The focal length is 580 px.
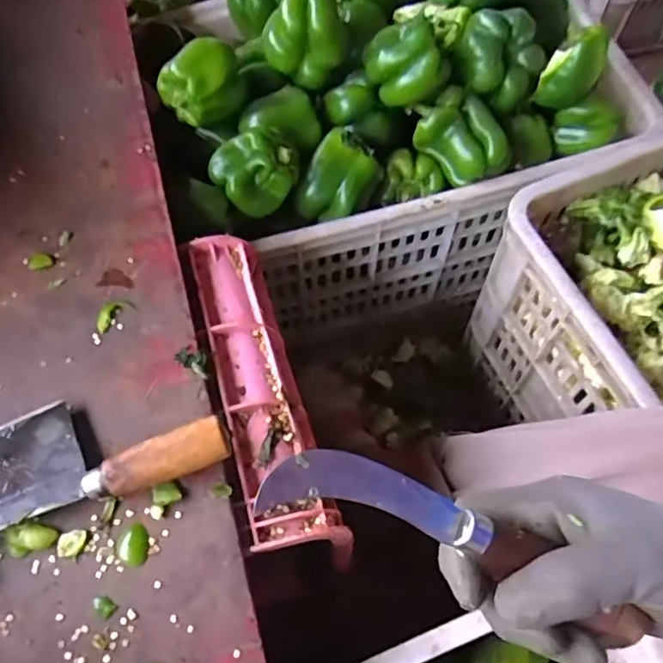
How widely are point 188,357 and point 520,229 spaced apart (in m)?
0.339

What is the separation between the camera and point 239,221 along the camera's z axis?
576mm

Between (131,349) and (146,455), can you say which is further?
(131,349)

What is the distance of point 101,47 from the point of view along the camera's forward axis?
60.2 centimetres

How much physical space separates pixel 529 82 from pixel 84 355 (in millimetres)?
490

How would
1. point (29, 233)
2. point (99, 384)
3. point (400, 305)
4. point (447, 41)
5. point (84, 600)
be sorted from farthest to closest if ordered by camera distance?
point (400, 305)
point (447, 41)
point (29, 233)
point (99, 384)
point (84, 600)

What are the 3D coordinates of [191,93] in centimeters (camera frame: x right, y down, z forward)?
(-13.4, -21.6, 56.7)

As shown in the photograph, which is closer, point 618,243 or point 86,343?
point 86,343

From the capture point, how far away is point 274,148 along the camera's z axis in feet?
1.865

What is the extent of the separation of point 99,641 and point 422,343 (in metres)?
0.600

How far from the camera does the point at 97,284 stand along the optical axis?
472 millimetres

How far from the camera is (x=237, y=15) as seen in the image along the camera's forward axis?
0.718 metres

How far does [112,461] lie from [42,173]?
0.307 m

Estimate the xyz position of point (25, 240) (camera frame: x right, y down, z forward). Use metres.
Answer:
(-0.268, -0.077, 0.496)

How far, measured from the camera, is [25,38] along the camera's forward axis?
612 millimetres

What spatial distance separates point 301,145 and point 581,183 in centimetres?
27.8

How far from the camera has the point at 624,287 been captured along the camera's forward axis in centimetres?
60.0

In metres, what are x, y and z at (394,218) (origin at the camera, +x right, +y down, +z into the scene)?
(0.057, -0.105, 0.607)

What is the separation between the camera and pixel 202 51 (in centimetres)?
56.5

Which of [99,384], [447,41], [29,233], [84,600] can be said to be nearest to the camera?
[84,600]

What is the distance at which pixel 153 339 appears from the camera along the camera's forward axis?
0.445m

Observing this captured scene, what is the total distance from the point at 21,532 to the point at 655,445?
1.399 ft

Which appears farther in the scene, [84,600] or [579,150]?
[579,150]
